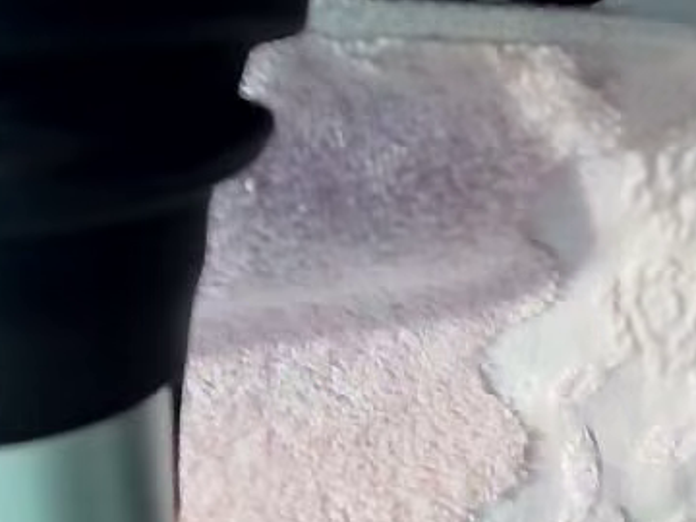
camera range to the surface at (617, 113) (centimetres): 10.4
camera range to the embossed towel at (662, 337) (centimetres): 12.2
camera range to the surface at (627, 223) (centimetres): 11.3
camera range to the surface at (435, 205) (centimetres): 10.6
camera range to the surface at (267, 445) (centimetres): 12.5
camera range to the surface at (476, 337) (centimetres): 12.2
